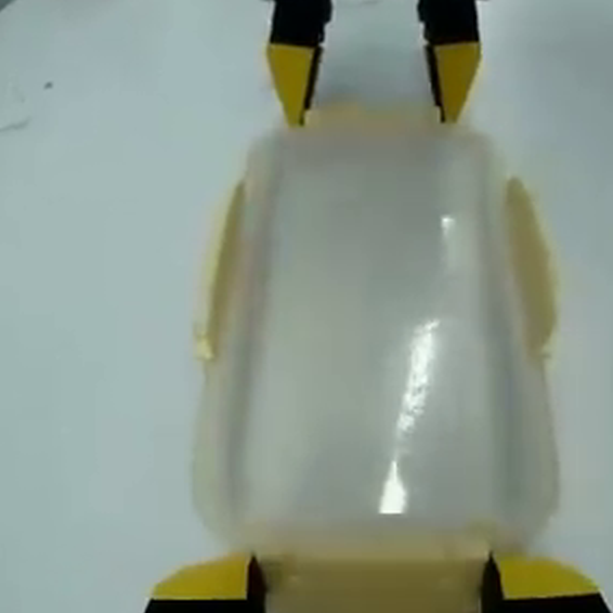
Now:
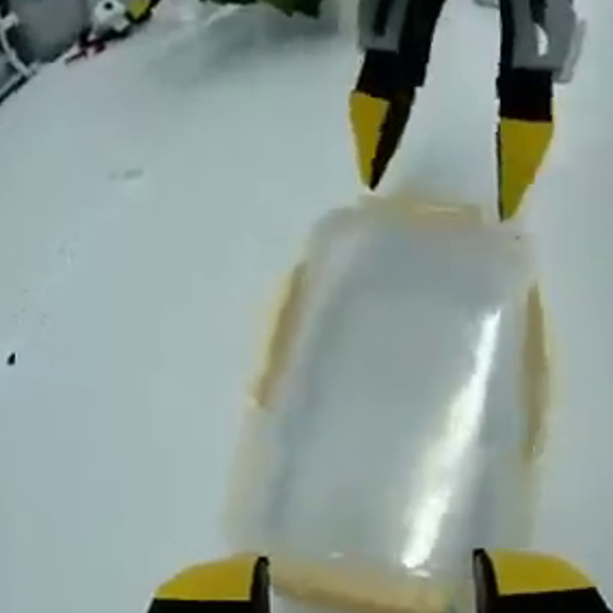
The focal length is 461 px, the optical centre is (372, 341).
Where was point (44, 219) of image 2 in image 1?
[64, 32]
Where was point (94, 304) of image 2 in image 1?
[126, 38]
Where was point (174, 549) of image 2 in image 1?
[207, 98]
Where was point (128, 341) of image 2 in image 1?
[160, 38]
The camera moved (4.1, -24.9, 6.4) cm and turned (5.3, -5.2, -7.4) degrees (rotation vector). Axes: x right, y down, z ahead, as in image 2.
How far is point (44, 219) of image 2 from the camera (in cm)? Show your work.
Match in image 1: (64, 32)
Lens distortion: too large to triangulate
Estimated depth ≈ 35.4 cm
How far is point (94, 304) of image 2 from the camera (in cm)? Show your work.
Match in image 1: (126, 38)
Lens distortion: too large to triangulate
Estimated depth ≈ 29.2 cm
